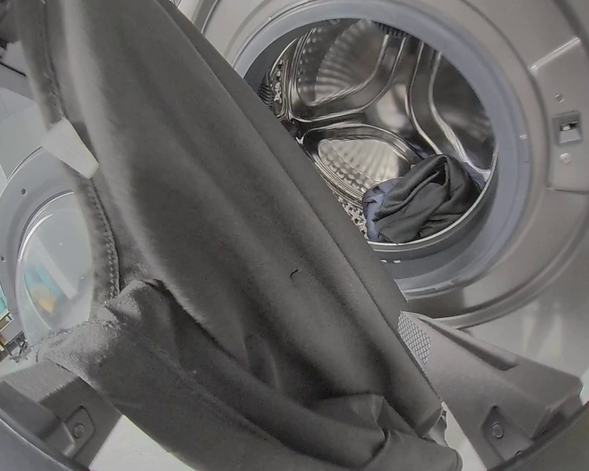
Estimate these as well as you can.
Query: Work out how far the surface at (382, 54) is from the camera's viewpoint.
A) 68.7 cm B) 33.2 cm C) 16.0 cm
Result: B
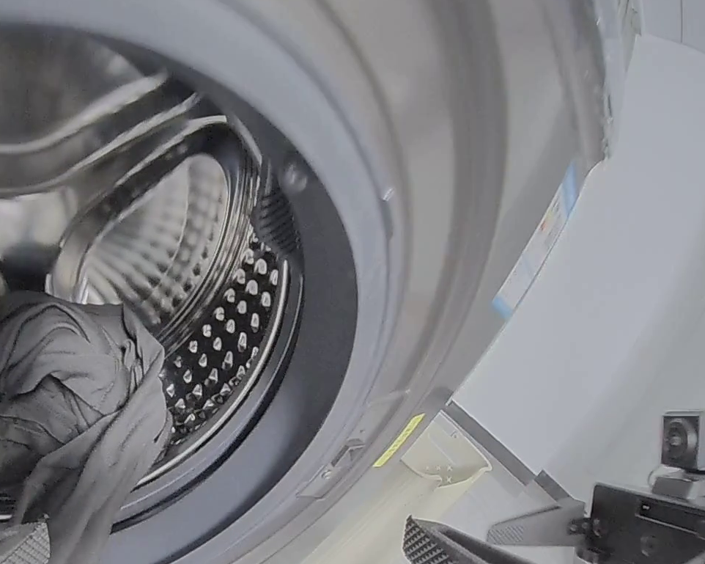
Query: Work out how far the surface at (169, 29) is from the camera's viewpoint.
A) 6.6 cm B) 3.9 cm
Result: A
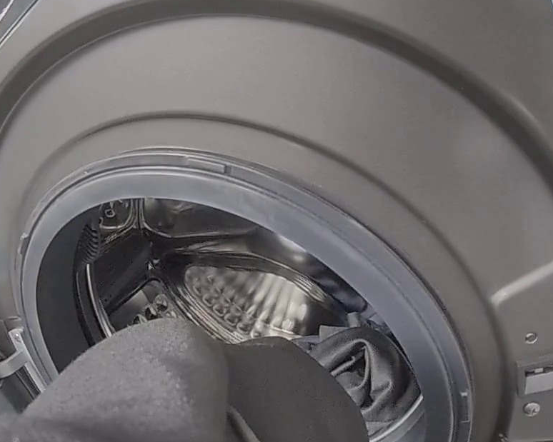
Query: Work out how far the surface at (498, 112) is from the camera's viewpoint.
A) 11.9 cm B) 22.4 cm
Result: A
